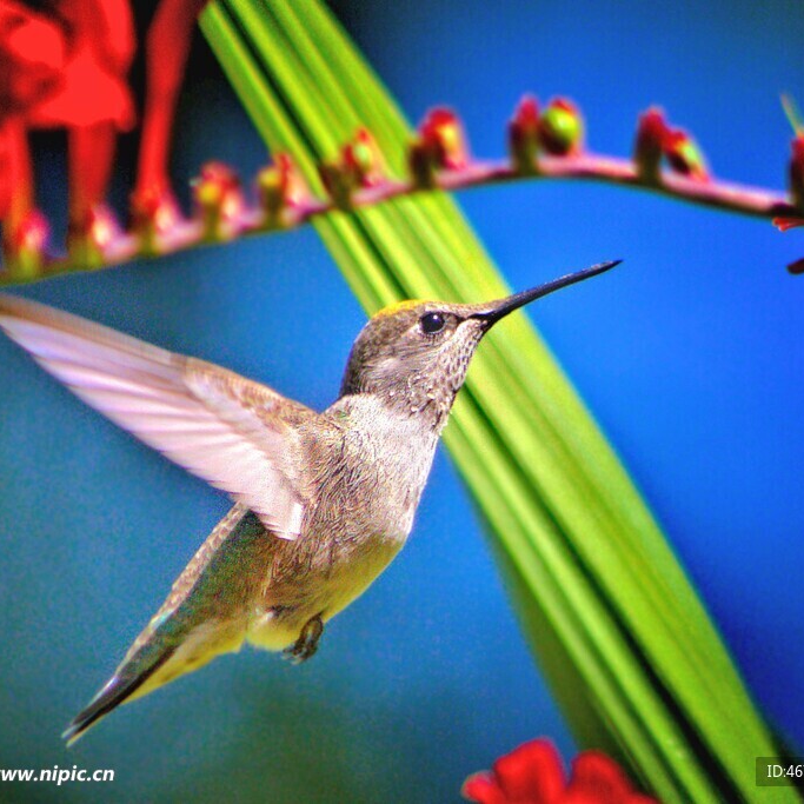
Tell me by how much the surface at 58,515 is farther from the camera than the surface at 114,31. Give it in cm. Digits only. 11.4
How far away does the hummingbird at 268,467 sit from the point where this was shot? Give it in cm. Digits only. 23.6
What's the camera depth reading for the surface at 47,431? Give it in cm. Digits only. 34.0
